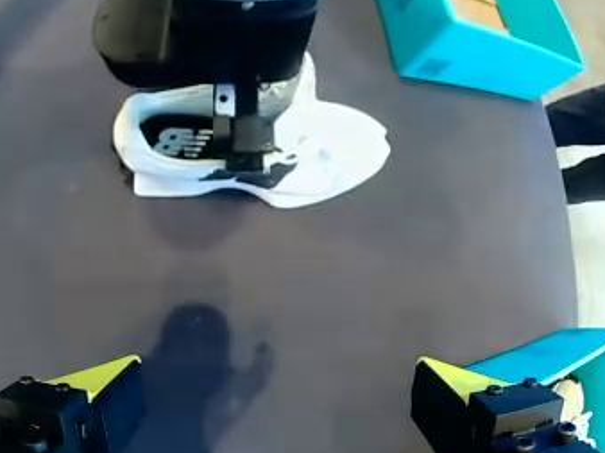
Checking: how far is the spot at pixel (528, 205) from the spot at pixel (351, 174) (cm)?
33.8 centimetres.

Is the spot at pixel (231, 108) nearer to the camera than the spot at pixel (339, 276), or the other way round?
The spot at pixel (231, 108).

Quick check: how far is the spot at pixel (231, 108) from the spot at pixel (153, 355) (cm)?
28.0 centimetres.

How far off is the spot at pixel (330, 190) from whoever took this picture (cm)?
40.0 centimetres.

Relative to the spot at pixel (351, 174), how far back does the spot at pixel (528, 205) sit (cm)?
13.0 centimetres.

